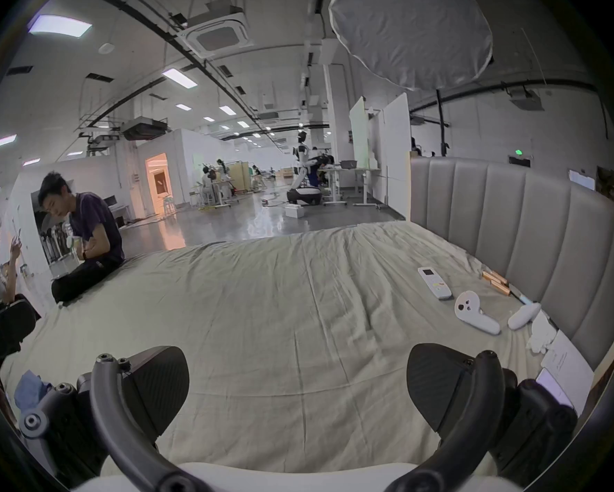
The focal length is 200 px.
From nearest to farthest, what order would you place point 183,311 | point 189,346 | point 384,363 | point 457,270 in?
point 384,363 < point 189,346 < point 183,311 < point 457,270

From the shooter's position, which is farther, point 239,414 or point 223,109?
point 223,109

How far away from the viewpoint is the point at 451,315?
0.357 meters

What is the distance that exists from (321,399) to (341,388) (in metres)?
0.037

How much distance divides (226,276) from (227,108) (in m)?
7.671

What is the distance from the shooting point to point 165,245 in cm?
282.3

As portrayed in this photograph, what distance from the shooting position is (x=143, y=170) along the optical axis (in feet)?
17.356

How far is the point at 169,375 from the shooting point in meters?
0.060

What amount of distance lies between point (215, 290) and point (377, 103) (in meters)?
7.231

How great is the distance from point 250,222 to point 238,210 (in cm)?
141.5

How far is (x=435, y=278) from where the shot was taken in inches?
18.92

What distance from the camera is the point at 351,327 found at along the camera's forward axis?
38.2 centimetres

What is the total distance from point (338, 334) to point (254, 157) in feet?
24.339

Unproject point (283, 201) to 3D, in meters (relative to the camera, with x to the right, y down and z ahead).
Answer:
(-0.569, -1.098, 4.743)

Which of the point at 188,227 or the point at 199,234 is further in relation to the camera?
the point at 188,227

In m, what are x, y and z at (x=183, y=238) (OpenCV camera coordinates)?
(-2.196, -0.156, 3.059)

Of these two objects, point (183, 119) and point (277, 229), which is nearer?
point (277, 229)

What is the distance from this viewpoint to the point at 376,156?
3467mm

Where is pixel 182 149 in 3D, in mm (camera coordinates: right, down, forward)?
(-4262, -3409, 5422)

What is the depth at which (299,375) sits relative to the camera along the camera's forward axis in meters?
0.285

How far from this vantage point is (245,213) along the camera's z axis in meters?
4.107

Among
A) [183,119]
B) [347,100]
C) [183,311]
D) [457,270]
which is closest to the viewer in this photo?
[183,311]

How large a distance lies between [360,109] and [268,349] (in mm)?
4256
